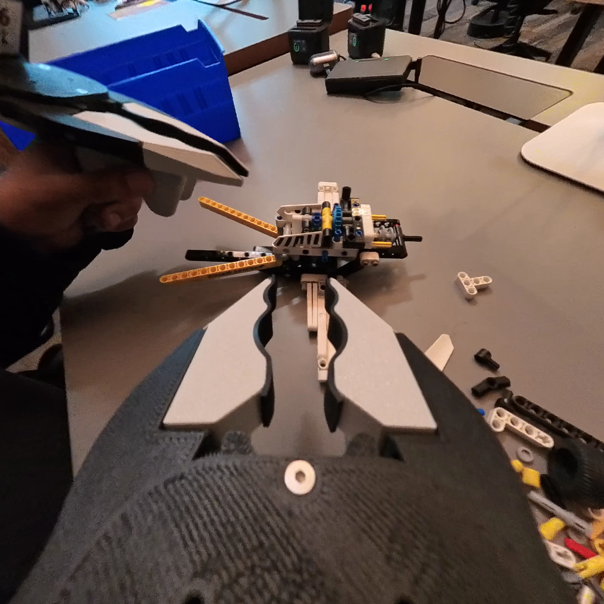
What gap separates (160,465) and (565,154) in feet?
1.45

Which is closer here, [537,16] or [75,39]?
[75,39]

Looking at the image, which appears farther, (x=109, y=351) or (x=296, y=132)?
(x=296, y=132)

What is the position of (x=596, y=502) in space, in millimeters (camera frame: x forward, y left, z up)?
(124, -144, -98)

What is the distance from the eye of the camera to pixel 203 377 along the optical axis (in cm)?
7.5

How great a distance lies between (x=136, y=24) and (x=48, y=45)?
12.16 inches

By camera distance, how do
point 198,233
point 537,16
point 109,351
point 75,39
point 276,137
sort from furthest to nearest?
point 537,16 → point 75,39 → point 276,137 → point 198,233 → point 109,351

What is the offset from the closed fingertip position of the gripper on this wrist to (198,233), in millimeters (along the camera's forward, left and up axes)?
(147, 122, 66)

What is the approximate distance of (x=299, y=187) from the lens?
1.052 feet

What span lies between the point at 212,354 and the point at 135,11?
1534mm

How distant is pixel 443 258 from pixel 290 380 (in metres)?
0.18

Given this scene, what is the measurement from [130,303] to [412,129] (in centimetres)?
41.8

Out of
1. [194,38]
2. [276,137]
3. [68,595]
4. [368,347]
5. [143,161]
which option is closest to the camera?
[68,595]

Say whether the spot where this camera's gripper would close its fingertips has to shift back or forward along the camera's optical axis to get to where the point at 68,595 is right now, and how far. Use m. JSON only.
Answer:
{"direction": "back", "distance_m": 0.116}

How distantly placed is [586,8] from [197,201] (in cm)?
205.4

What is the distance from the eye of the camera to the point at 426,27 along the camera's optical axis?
233.2 centimetres

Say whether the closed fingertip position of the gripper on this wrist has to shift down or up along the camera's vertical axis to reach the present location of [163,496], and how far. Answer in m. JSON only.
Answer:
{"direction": "down", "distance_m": 0.051}

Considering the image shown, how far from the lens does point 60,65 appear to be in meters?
0.41

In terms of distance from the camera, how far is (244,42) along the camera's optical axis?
567 millimetres

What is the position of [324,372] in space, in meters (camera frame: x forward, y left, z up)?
(0.188, -0.017, -0.053)

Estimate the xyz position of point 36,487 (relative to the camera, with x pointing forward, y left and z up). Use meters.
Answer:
(0.172, 0.180, -0.126)

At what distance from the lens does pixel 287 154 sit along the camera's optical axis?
0.36 m

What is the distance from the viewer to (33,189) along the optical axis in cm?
17.8

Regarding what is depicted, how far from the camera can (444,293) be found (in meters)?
0.22

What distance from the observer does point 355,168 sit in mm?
325

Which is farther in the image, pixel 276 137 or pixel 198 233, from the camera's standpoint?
pixel 276 137

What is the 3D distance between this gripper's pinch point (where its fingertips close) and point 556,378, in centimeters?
18.8
